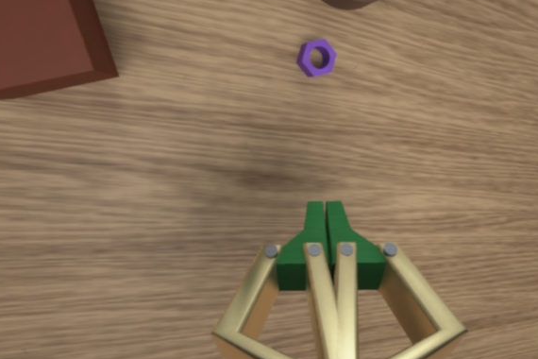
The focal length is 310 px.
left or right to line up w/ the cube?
Left.

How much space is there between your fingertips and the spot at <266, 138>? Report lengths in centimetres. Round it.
7 cm.

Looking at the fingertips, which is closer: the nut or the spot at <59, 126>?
The nut.

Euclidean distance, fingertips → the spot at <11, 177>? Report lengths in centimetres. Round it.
15 cm.

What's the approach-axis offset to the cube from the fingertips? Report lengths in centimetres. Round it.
2 cm.

